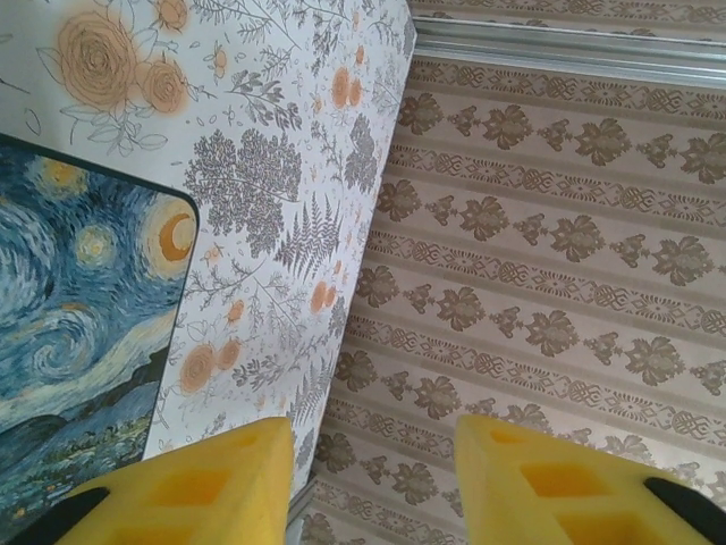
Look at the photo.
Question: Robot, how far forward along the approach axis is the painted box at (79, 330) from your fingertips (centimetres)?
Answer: 5.2

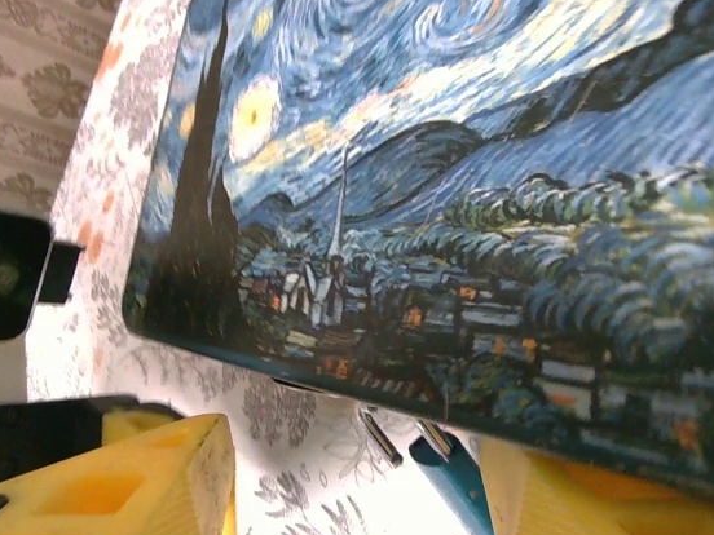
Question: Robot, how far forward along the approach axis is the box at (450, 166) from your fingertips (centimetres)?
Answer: 0.8

